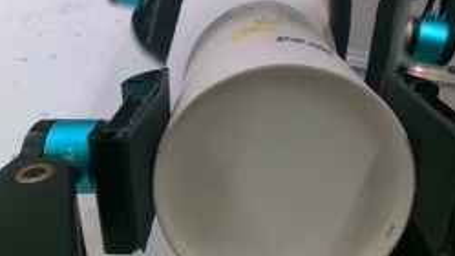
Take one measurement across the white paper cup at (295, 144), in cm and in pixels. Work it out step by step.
Physical span: about 5.2 cm
Edges: (176, 251), (362, 84)
Span in pixels = sqrt((362 - 176)^2 + (251 - 84)^2) = 250 px
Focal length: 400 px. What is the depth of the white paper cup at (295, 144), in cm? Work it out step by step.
Distance = focal length * physical span / span in pixels = 400 * 5.2 / 250 = 8.3 cm
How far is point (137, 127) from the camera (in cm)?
8.0
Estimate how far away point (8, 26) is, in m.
0.30
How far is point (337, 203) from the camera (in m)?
0.09
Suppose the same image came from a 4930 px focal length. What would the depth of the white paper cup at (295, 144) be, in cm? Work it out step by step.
Distance = focal length * physical span / span in pixels = 4930 * 5.2 / 250 = 102.5 cm
